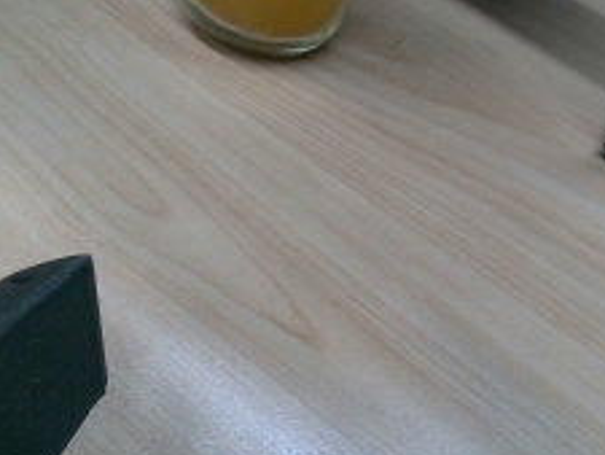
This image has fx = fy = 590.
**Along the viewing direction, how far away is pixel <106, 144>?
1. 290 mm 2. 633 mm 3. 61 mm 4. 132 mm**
4

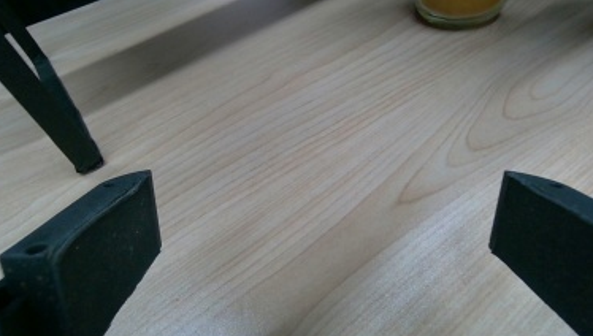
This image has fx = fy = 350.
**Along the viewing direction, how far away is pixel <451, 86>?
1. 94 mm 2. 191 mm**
2

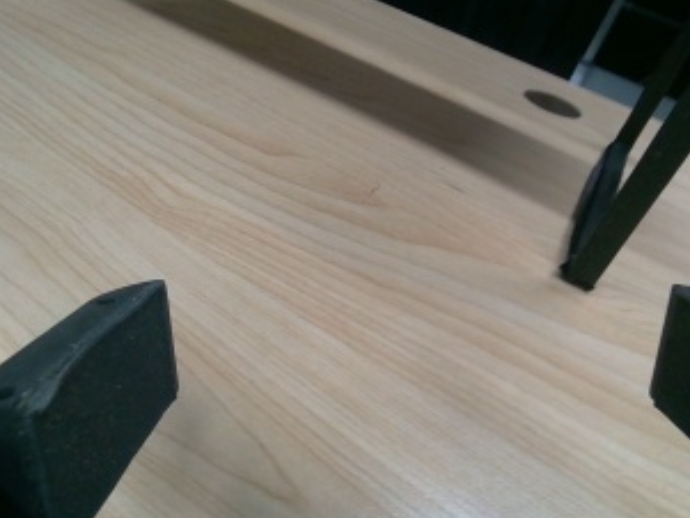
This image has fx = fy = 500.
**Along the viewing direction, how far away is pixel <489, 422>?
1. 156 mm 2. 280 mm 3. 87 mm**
1

